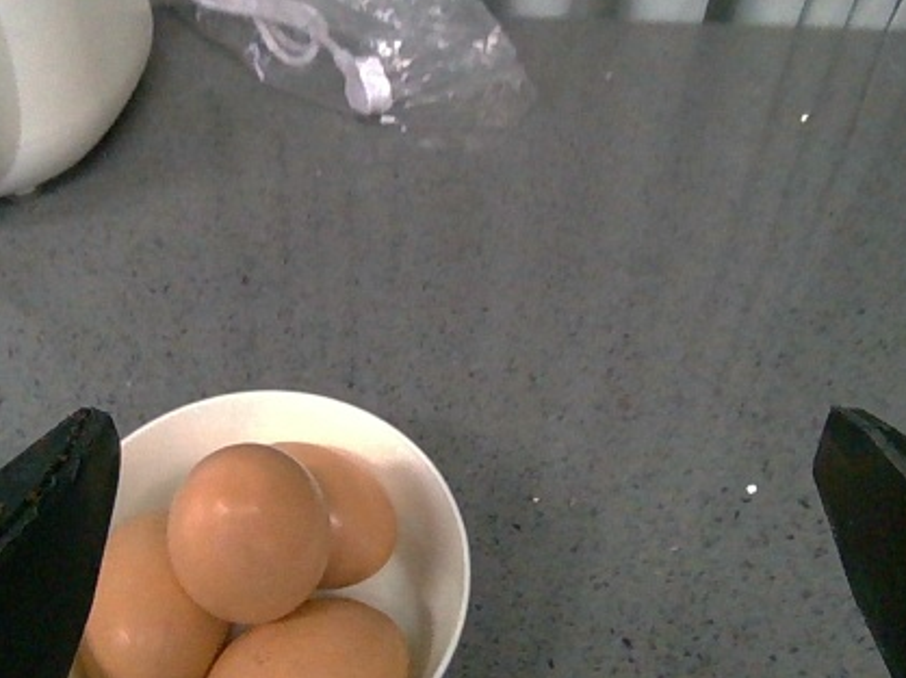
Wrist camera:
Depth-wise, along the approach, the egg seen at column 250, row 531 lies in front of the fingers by 6.8 cm.
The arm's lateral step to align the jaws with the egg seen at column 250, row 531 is 4.0 cm to the left.
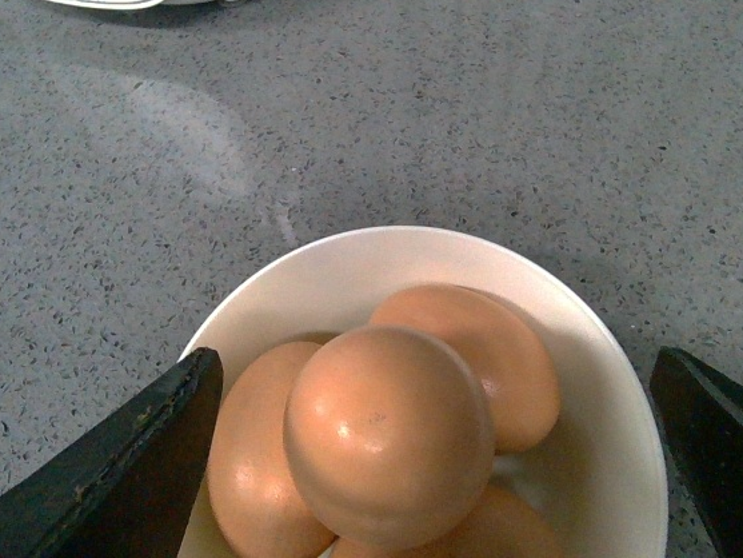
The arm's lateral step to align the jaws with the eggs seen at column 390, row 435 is 0.7 cm to the left.
